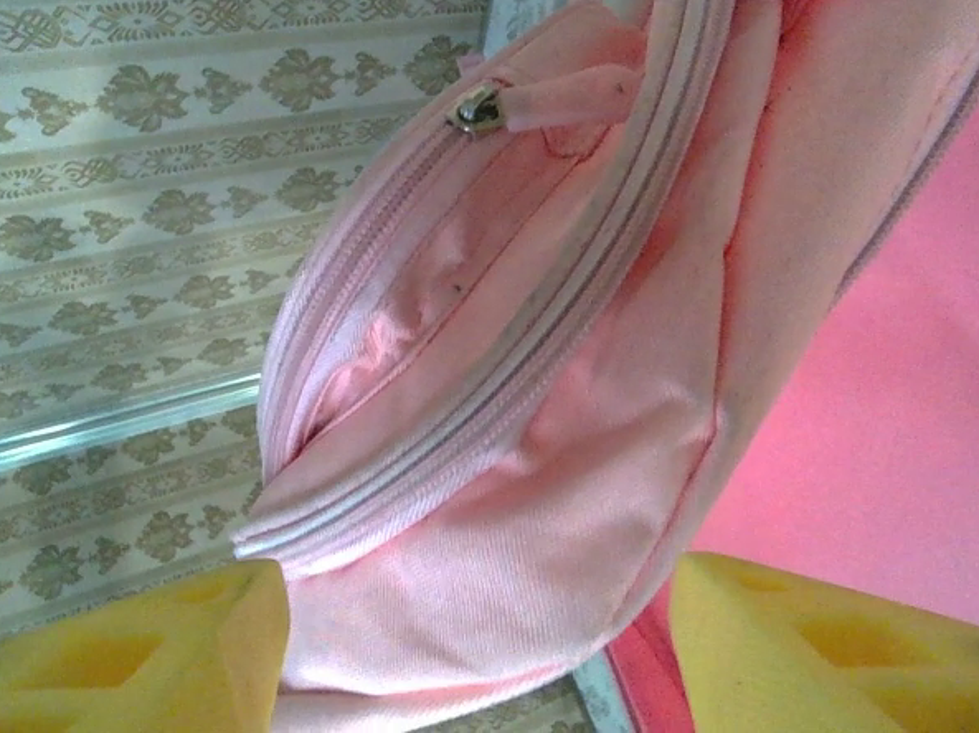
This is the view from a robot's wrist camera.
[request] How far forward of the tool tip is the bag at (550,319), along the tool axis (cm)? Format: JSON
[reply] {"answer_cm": 5.7}
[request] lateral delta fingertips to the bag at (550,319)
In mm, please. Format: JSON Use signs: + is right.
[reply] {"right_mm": 16}
